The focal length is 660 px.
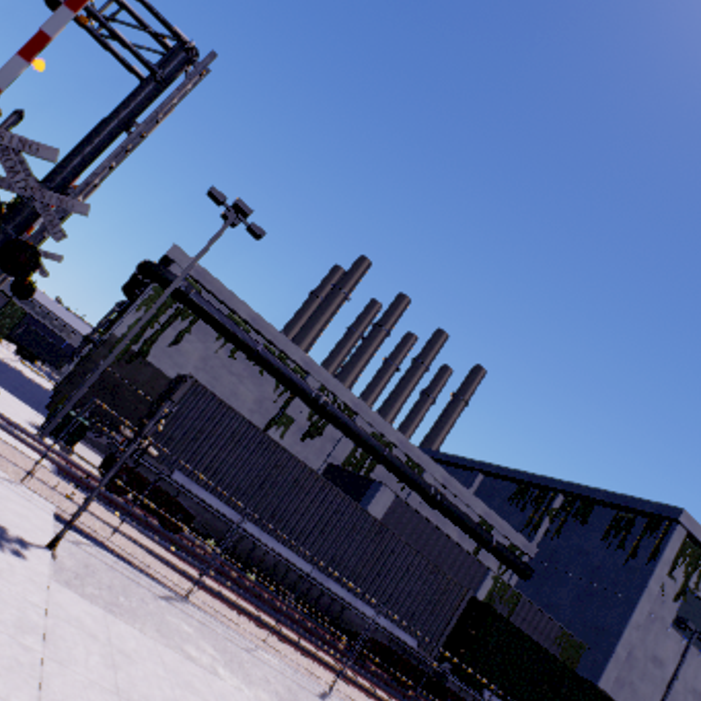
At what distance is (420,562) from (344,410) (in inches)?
730

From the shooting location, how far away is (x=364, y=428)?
40.6m

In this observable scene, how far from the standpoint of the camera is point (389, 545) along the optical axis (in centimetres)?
2189

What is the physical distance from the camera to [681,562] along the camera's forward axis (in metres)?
37.8

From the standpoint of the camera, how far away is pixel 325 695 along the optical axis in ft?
48.1

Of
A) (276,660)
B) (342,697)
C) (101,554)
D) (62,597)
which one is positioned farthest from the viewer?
(342,697)

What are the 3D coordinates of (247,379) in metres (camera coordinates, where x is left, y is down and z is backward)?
(5.86, 1.68, -38.36)

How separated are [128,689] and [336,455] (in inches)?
1295

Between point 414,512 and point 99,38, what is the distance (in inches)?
1013

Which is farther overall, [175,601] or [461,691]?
[461,691]

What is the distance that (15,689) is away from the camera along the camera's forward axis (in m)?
5.56

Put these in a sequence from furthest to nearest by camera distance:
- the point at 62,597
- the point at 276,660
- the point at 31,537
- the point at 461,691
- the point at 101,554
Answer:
1. the point at 461,691
2. the point at 276,660
3. the point at 101,554
4. the point at 31,537
5. the point at 62,597

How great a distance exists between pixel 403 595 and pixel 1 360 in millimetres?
35596

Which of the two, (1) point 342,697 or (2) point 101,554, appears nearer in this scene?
(2) point 101,554

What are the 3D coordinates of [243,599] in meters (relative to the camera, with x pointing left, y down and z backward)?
(2.81, 6.63, -17.77)

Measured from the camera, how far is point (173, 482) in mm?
19134

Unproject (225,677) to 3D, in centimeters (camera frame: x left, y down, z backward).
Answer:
(212, 561, -1149)

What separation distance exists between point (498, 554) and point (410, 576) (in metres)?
22.9

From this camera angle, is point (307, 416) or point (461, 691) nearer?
point (461, 691)

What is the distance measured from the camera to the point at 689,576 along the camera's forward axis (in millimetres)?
37978

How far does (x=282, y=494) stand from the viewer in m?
20.6

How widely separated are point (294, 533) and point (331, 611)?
111 inches

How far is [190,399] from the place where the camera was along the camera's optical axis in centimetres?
1956
